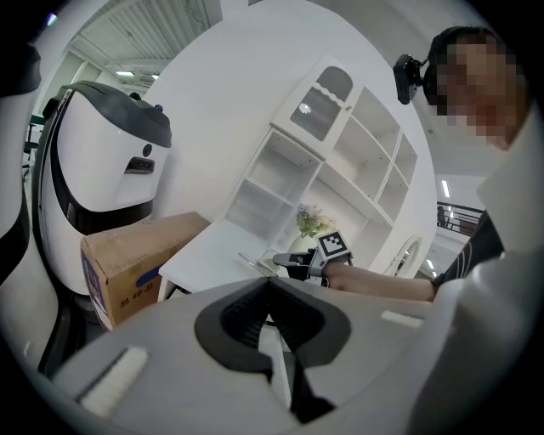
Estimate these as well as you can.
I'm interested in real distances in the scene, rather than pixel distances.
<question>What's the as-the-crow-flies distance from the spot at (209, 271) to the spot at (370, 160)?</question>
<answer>Roughly 110.3 cm</answer>
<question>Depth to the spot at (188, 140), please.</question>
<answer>Roughly 68.7 cm</answer>
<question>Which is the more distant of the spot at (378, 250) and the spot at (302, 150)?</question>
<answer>The spot at (378, 250)</answer>
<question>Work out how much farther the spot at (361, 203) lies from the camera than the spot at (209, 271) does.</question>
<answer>Roughly 42.8 cm</answer>
